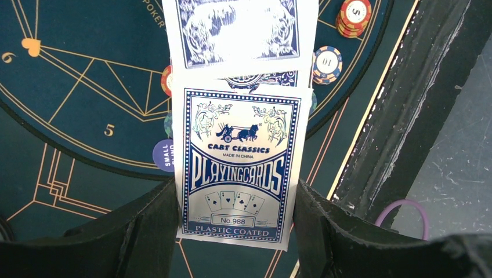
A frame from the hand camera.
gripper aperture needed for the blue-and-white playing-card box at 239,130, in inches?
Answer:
2.4 in
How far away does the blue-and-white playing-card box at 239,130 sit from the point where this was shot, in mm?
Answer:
118 mm
